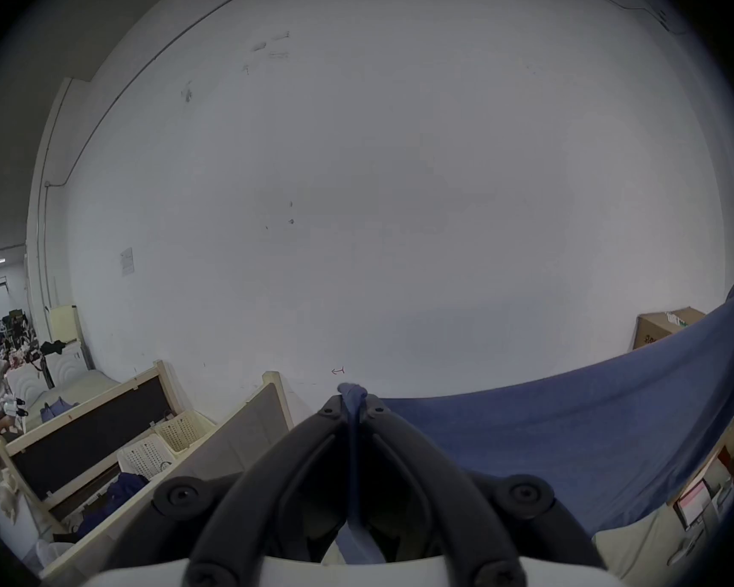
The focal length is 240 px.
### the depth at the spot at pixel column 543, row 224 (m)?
approx. 0.614 meters

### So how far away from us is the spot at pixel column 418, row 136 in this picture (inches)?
approx. 25.2 inches

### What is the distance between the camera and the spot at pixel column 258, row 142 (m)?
approx. 0.737 meters

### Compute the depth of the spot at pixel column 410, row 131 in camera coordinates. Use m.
approx. 0.641 meters

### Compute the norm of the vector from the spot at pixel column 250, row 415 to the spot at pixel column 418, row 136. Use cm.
approx. 104.9 centimeters

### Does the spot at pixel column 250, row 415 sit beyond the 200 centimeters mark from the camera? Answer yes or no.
no

